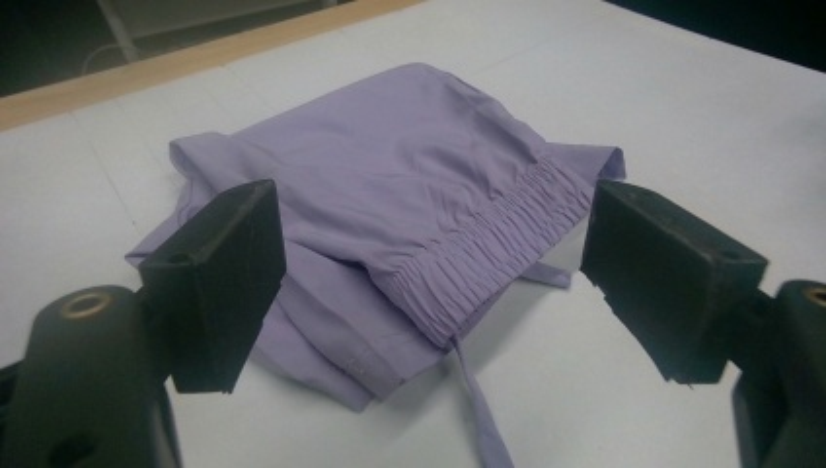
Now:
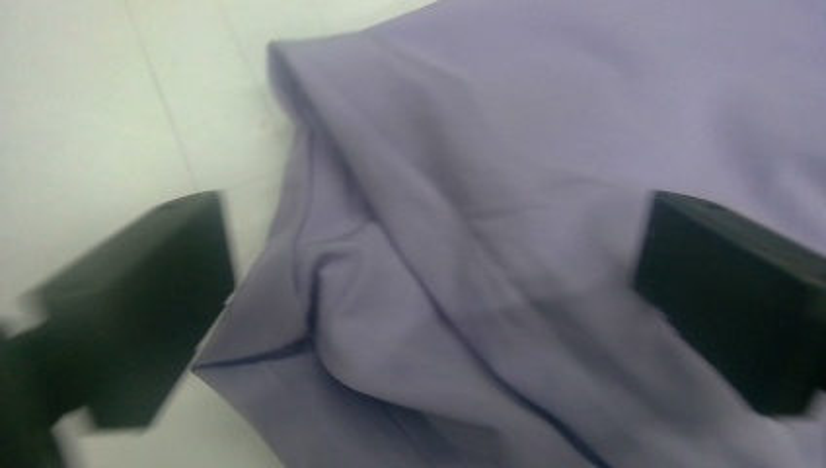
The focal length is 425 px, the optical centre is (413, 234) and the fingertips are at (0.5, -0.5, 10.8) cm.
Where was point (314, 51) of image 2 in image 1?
[194, 140]
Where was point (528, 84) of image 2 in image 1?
[303, 142]
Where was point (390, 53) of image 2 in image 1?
[235, 139]
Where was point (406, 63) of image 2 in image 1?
[240, 144]
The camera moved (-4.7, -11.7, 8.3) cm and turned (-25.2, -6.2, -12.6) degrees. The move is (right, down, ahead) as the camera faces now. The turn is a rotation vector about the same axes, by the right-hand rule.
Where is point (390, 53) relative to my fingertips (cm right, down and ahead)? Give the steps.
In image 1: (235, 139)
Lens distortion: small
Corrected for the turn = (235, 139) rotated by (25.2, 6.2, 12.6) degrees = (303, -129)
Shift in y = -129 - 53 = -182 px
Pixels from centre = -129 - 234 = -363 px
Depth = (focal length * move down - pixels from centre * move ahead) / shift = (425 * (-11.7) - (-363) * 8.3) / (-182) = (-4972.5 - (-3012.9)) / (-182) = -1959.6 / (-182) = 10.8 cm
Right of the camera = (x - centre x) * depth / focal length = (390 - 413) * 10.8 / 425 = -0.6 cm
Down from the camera = (y - centre y) * depth / focal length = (53 - 234) * 10.8 / 425 = -4.6 cm
Offset = (right, down, depth) - fingertips = (-0.6, -4.6, 10.8) - (0.5, -0.5, 10.8) = (-1.1, -4.1, 0.0) cm
Would closing now pinch that exact spot? no
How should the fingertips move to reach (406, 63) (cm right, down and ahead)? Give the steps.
In image 1: (240, 144)
Lens distortion: small
Corrected for the turn = (240, 144) rotated by (25.2, 6.2, 12.6) degrees = (308, -120)
Shift in y = -120 - 63 = -183 px
Pixels from centre = -120 - 234 = -354 px
Depth = (focal length * move down - pixels from centre * move ahead) / shift = (425 * (-11.7) - (-354) * 8.3) / (-183) = (-4972.5 - (-2938.2)) / (-183) = -2034.3 / (-183) = 11.1 cm
Right of the camera = (x - centre x) * depth / focal length = (406 - 413) * 11.1 / 425 = -0.2 cm
Down from the camera = (y - centre y) * depth / focal length = (63 - 234) * 11.1 / 425 = -4.5 cm
Offset = (right, down, depth) - fingertips = (-0.2, -4.5, 11.1) - (0.5, -0.5, 10.8) = (-0.7, -4.0, 0.3) cm
Would closing now pinch that exact spot? no
